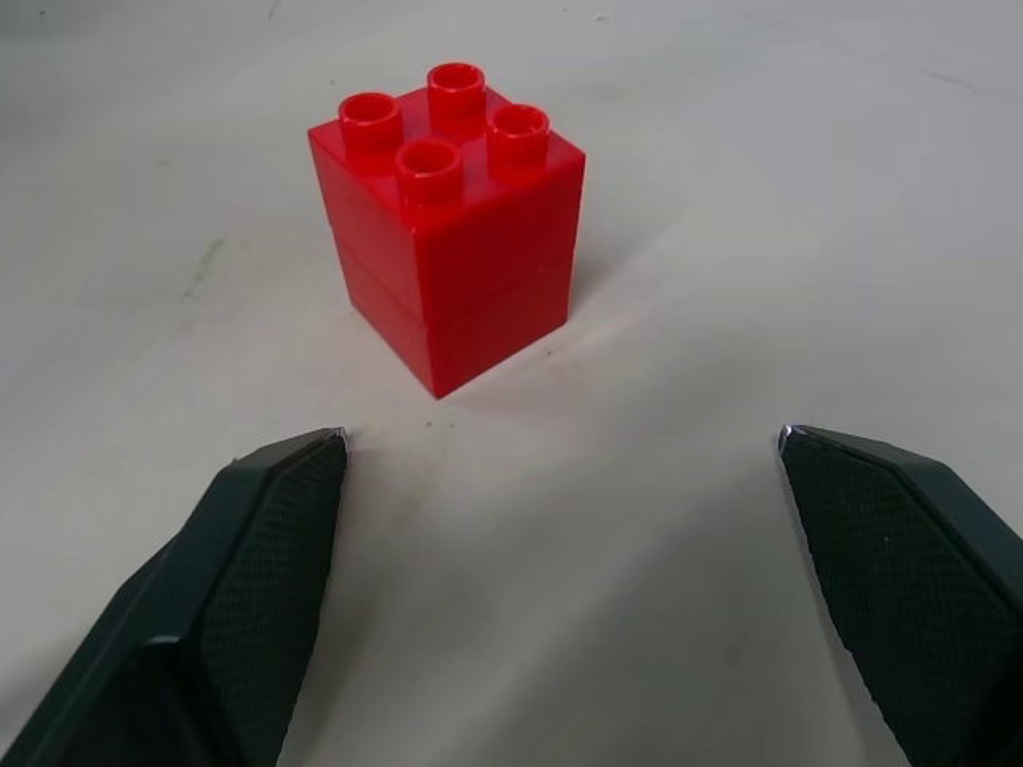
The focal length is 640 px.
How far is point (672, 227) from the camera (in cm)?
13.0
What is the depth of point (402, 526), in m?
0.093
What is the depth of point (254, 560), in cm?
6.5
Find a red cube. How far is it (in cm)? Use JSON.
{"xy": [449, 238], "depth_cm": 8.5}
